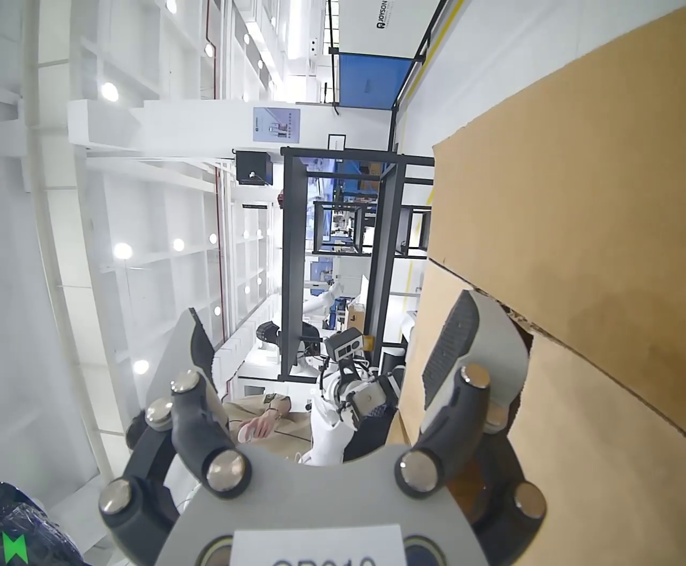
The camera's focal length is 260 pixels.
[INFO] nearer of pixel (510, 351) and pixel (177, 109): Pixel (510, 351)
[INFO] nearer of pixel (509, 458) and pixel (118, 271): Pixel (509, 458)
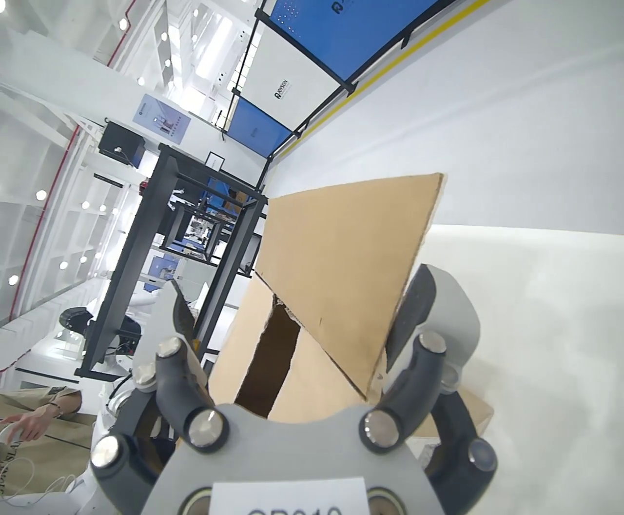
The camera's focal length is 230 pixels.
[INFO] nearer of pixel (180, 346) and pixel (497, 346): Pixel (180, 346)
[INFO] nearer of pixel (534, 329) and pixel (443, 135): Pixel (534, 329)
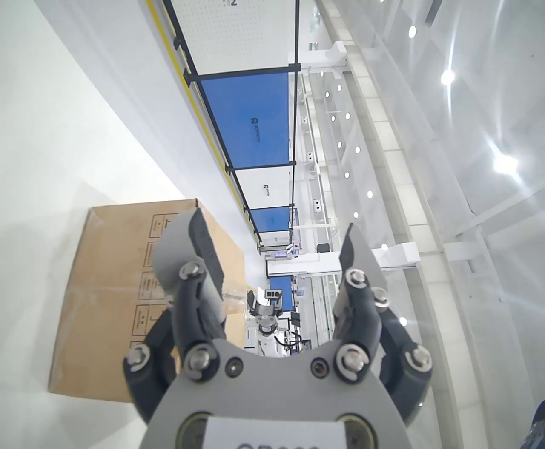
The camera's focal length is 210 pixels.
[INFO] nearer of pixel (253, 144) and pixel (224, 8): Pixel (224, 8)
[INFO] nearer of pixel (155, 374) and pixel (266, 4): Pixel (155, 374)
